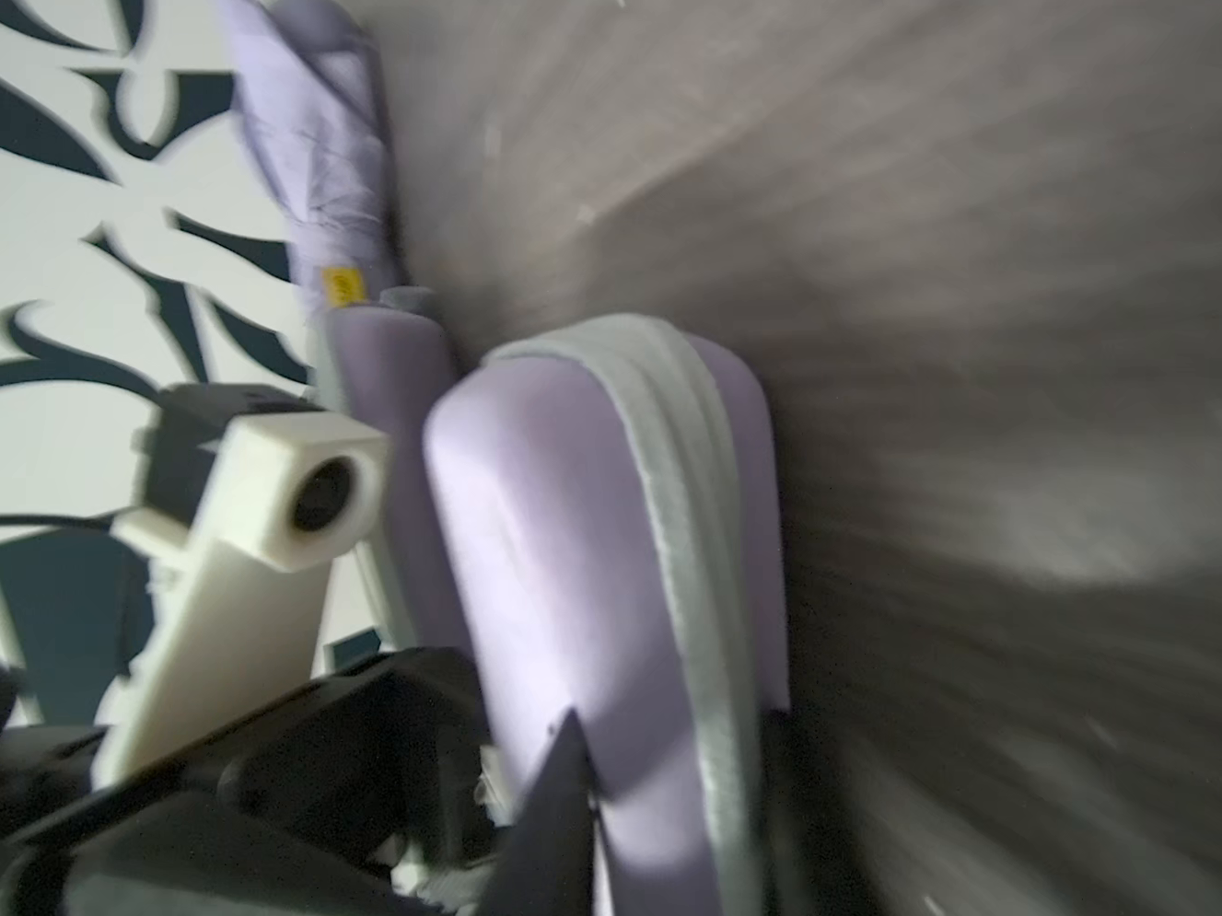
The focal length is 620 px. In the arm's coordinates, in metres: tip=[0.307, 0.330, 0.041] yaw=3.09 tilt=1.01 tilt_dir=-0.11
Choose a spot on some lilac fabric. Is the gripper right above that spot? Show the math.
Lilac fabric: at (540, 498)
Spot straight below the gripper: (819, 673)
Gap right in the picture ~ -0.009 m
Gap up in the picture ~ 0.043 m
Picture right, in the arm's axes = (cos(yaw), sin(yaw)) = (cos(3.09), sin(3.09)) = (-0.999, 0.052)
Picture up, in the arm's axes = (-sin(yaw), cos(yaw)) = (-0.052, -0.999)
Move = gap right * picture right + gap up * picture up = -0.009 * (-0.999, 0.052) + 0.043 * (-0.052, -0.999) = (0.007, -0.043) m
Target = tip + move = (0.307, 0.330) + (0.007, -0.043) = (0.314, 0.287) m
Length of the move = sqrt(0.007**2 + (-0.043)**2) = 0.044 m
Lined up (within 0.02 m)? 0.044 >= 0.02, so no
